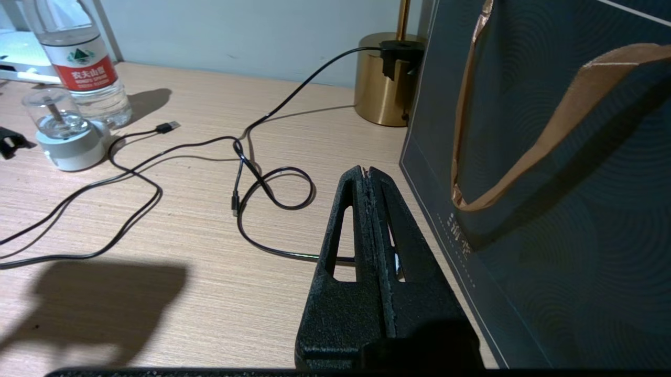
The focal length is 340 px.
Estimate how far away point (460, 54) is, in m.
0.279
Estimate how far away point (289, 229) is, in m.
0.354
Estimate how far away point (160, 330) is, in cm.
26.9
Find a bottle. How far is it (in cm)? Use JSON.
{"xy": [61, 22], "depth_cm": 37.5}
